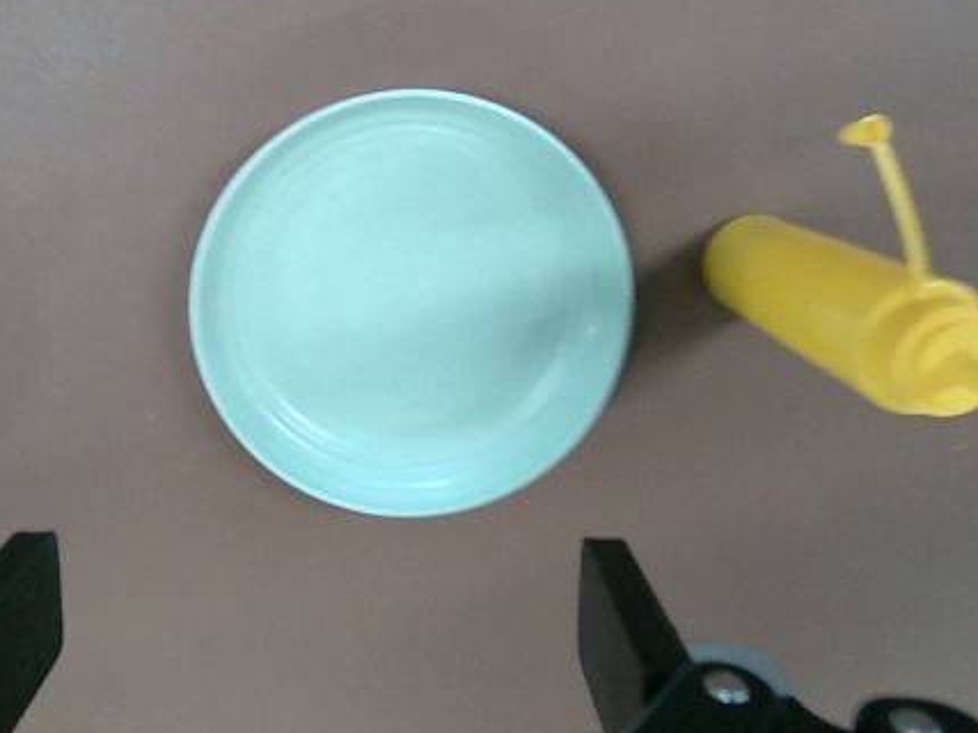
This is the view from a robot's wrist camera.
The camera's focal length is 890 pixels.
The bottle near (910, 335) is positioned to the gripper's right.
To be level with the bottle near (910, 335), the gripper must still advance 121 mm.
Aligning the fingers with the bottle near (910, 335), as seen in the wrist camera, takes a vertical move of 13 mm up.
